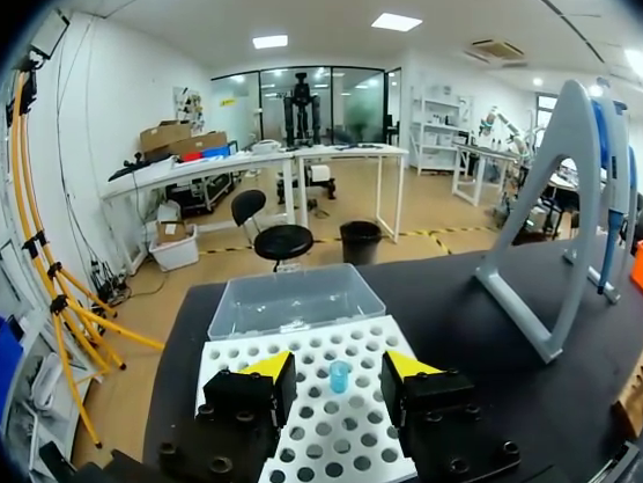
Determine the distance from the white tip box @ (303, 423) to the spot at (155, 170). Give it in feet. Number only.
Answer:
6.0
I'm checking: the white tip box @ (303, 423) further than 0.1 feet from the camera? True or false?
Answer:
True
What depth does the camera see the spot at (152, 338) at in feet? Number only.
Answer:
3.6
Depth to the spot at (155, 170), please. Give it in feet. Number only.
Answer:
4.5
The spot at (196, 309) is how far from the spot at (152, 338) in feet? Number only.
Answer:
4.2
